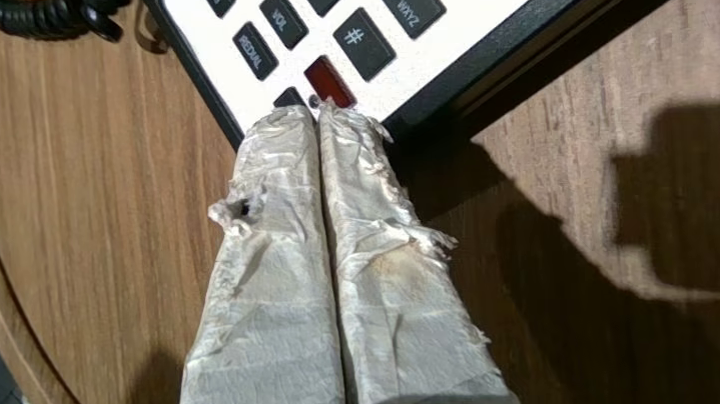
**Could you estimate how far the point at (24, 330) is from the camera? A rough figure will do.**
around 11 inches

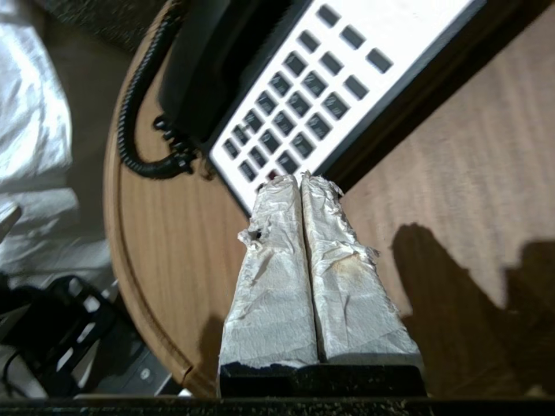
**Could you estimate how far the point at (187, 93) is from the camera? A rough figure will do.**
around 10 inches

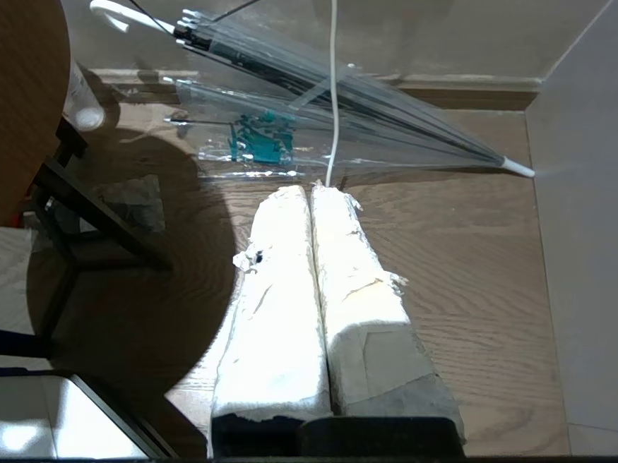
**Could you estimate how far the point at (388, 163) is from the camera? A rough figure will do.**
around 29 inches

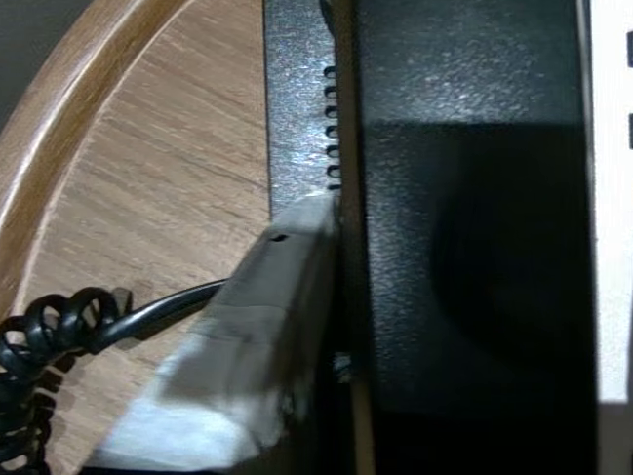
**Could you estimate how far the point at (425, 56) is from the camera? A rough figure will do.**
around 4 inches

